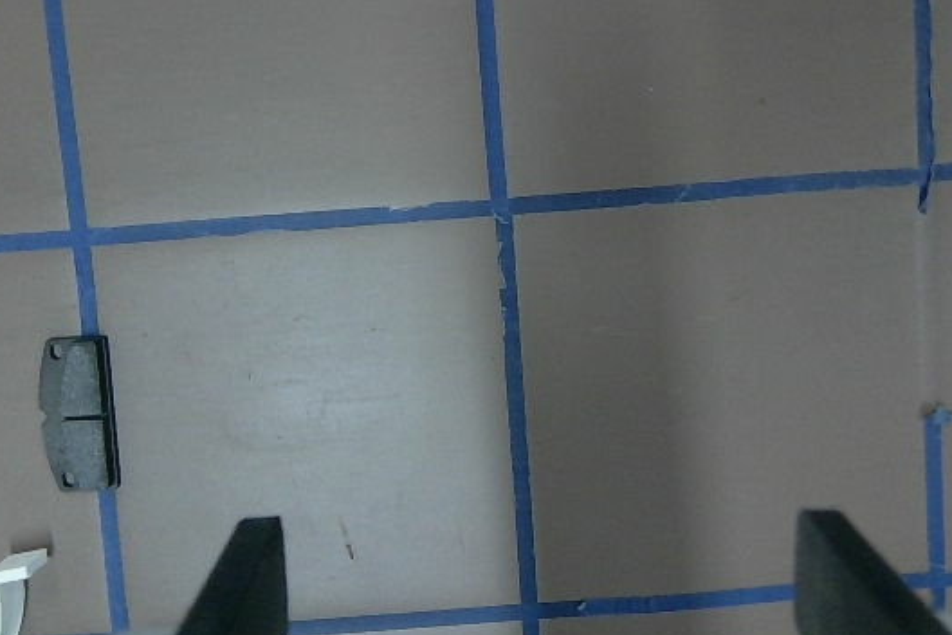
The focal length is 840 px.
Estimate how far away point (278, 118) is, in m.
0.471
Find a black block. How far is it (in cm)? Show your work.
Pixel: (76, 414)
Opposite edges: (70, 335), (85, 492)
Size in pixels = √((85 - 70)² + (492 - 335)²) = 158 px
Real size ≈ 9.0 cm
Depth = focal length × real size / size in pixels = 840 × 9.0 / 158 = 47.8 cm
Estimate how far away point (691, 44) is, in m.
0.468
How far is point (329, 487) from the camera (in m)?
0.486
